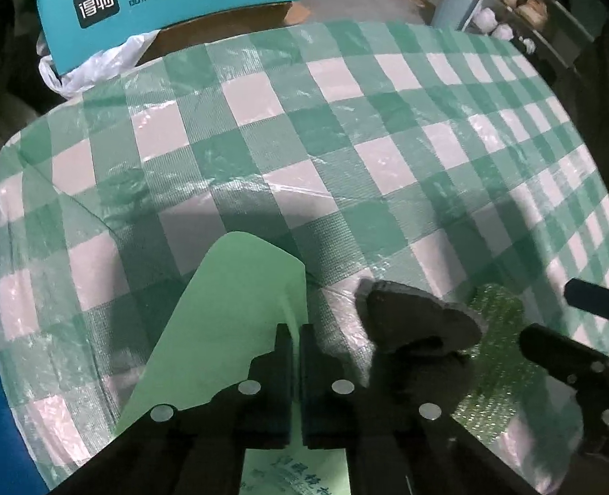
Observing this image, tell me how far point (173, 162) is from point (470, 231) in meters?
0.186

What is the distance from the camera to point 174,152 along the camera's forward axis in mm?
137

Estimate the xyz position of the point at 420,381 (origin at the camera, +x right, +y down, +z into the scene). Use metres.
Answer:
(0.046, 0.052, 0.095)

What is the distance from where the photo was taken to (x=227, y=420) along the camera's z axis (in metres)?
0.061

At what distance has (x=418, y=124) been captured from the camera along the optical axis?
0.174 m

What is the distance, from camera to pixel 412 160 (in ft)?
0.547

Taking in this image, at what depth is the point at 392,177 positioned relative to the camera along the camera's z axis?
161 mm

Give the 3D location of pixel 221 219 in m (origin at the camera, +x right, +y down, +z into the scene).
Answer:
(-0.041, -0.014, 0.135)

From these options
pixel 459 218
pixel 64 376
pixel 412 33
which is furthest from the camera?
pixel 412 33

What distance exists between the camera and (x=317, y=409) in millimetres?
69

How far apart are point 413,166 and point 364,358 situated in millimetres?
120

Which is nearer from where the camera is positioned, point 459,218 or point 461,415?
point 461,415

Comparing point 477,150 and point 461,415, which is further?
point 477,150

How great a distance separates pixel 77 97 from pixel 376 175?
20.4 cm

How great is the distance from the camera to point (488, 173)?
179 mm

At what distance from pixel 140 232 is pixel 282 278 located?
0.076 meters

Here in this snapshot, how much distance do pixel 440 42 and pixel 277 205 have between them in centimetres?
23.6

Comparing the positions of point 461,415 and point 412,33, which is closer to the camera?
point 461,415

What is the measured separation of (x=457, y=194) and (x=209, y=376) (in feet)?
0.596

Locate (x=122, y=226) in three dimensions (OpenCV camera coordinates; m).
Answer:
(-0.092, -0.012, 0.121)

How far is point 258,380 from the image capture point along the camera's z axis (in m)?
0.080

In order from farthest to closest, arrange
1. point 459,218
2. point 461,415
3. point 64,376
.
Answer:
point 459,218
point 461,415
point 64,376

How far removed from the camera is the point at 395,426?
0.197ft
